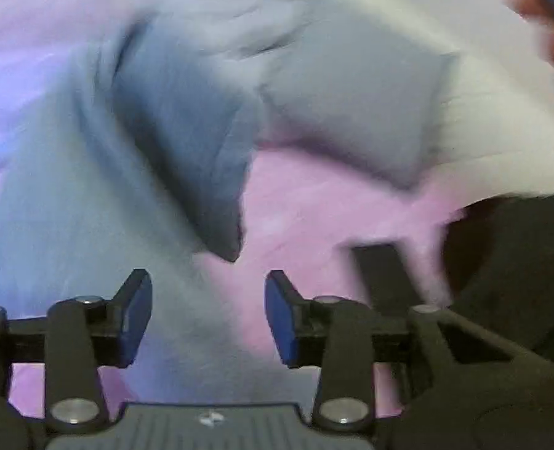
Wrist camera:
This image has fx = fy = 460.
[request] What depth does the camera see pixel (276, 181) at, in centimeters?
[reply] Maybe 95.6 centimetres.
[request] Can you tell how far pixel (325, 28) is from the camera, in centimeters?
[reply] Pixel (325, 28) sits about 100.4 centimetres away.
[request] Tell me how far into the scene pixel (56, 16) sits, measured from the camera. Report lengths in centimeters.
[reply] Its depth is about 66.8 centimetres.
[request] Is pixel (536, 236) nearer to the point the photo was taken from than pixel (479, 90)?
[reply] yes
